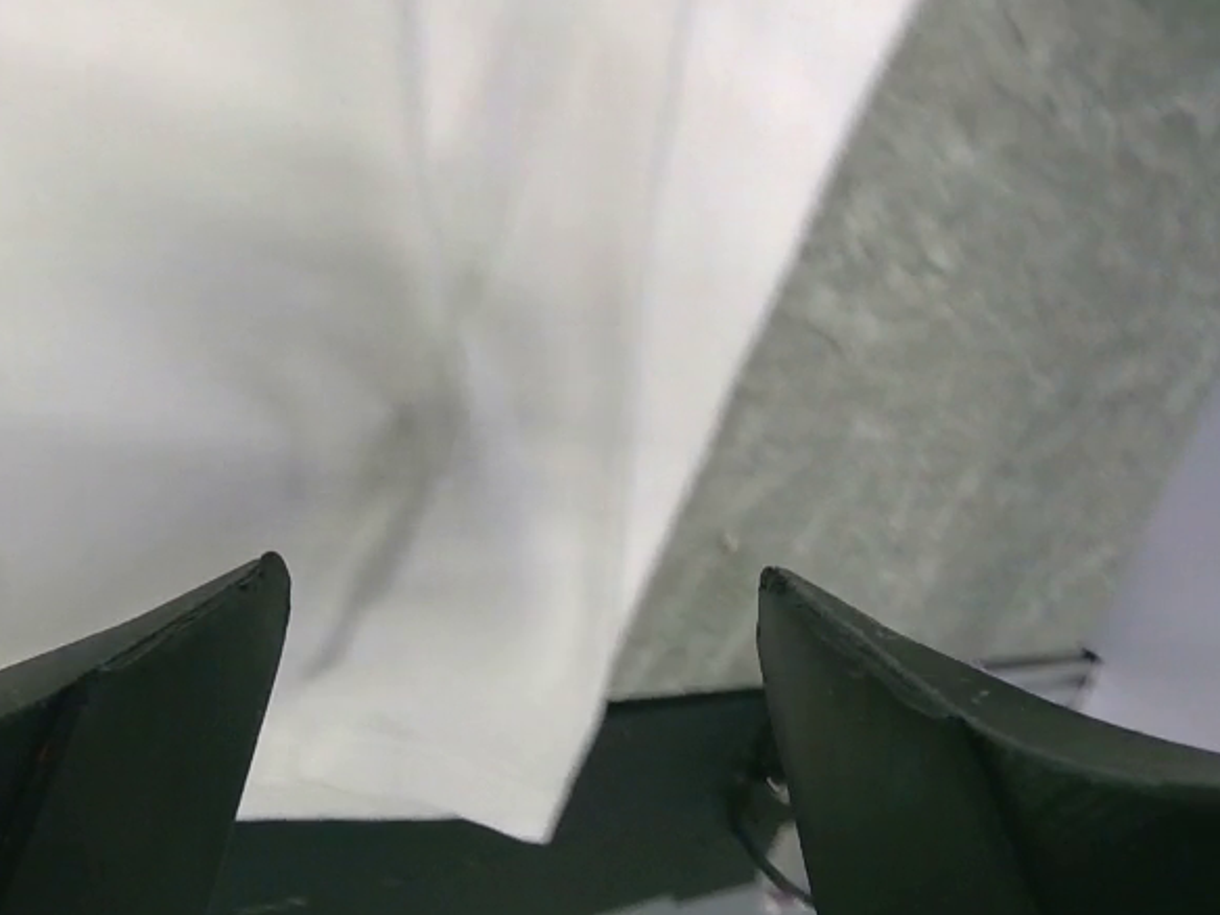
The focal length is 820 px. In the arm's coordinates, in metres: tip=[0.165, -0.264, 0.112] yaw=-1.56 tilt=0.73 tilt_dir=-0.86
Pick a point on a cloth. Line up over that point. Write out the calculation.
Cloth: at (374, 278)
Going straight down, the gripper lands at: (324, 416)
Error right in the picture ≈ 0.017 m
Error up in the picture ≈ 0.036 m
Picture right, in the arm's axes = (cos(yaw), sin(yaw)) = (cos(-1.56), sin(-1.56)) = (0.011, -1.000)
Picture up, in the arm's axes = (-sin(yaw), cos(yaw)) = (1.000, 0.011)
Move = error right × picture right + error up × picture up = 0.017 × (0.011, -1.000) + 0.036 × (1.000, 0.011) = (0.036, -0.017) m
Target = tip + move = (0.165, -0.264) + (0.036, -0.017) = (0.201, -0.281) m
Length of the move = √(0.036² + (-0.017)²) = 0.040 m
Lined up to begin with (within 0.02 m)? 0.040 ≥ 0.02, so no
